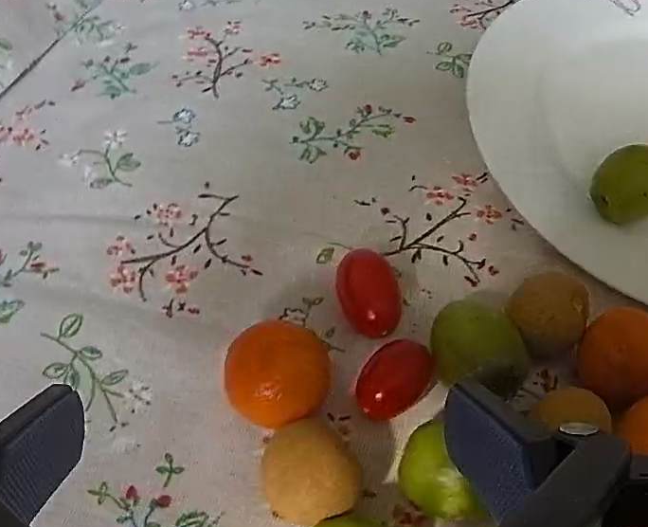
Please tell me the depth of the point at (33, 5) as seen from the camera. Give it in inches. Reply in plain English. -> Along the camera's viewing axis, the point at (33, 5) is 13.3 in out.
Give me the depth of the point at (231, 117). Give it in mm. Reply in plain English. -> From where the picture was taken, the point at (231, 117) is about 298 mm away.
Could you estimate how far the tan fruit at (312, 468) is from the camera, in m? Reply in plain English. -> The camera is separated from the tan fruit at (312, 468) by 0.181 m.
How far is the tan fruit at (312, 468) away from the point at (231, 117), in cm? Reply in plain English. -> As the crow flies, the tan fruit at (312, 468) to the point at (231, 117) is 16.9 cm.
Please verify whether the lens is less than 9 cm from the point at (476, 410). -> Nope
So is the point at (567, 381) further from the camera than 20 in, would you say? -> Nope
